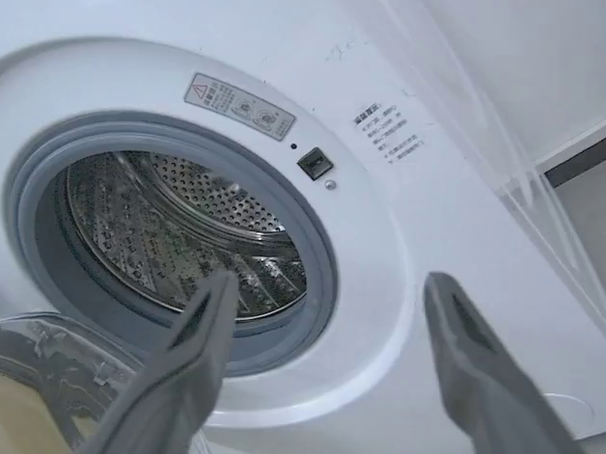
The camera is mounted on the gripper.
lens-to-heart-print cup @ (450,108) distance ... not visible
white washing machine (x, y) ... (141,12)
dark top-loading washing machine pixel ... not in frame
